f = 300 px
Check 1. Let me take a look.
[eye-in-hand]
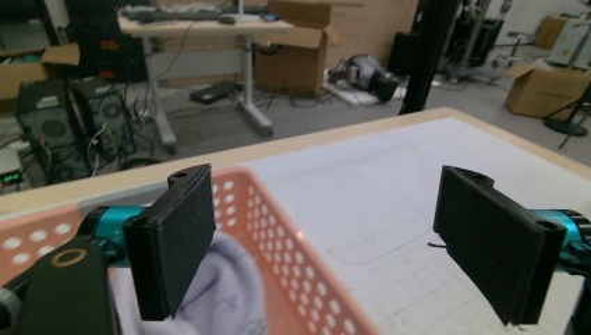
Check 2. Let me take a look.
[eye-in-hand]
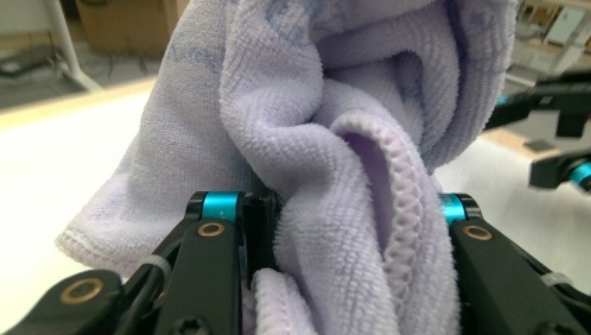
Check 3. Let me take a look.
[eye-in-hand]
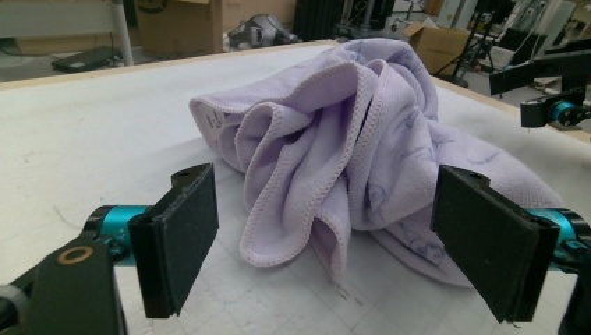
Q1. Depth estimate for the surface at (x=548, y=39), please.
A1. 287 cm

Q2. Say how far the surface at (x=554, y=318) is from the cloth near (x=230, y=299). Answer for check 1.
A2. 30 cm

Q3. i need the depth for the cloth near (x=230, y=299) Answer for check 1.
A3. 22 cm

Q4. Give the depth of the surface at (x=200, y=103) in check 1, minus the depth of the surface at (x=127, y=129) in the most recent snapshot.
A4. 193 cm

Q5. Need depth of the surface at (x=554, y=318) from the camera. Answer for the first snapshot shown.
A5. 28 cm

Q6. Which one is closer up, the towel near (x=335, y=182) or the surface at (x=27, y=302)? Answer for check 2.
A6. The towel near (x=335, y=182)

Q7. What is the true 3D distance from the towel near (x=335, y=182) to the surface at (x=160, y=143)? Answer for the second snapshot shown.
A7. 6 cm

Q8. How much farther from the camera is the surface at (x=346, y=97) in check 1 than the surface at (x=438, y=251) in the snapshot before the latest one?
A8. 237 cm

